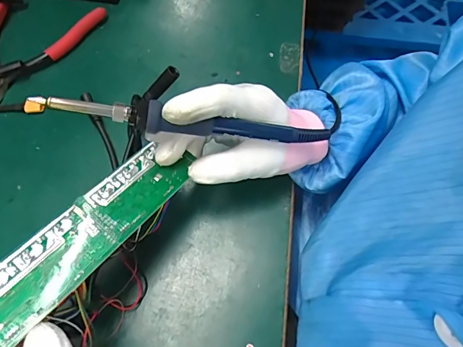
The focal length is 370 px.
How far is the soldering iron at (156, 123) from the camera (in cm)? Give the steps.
Edges: (27, 103), (333, 99)
Actual size across the line of sight ≈ 21.7 cm
Size in pixels = √((333 - 27)² + (103 - 99)²) = 306 px
Depth = focal length · actual size / size in pixels = 370 · 21.7 / 306 = 26.2 cm
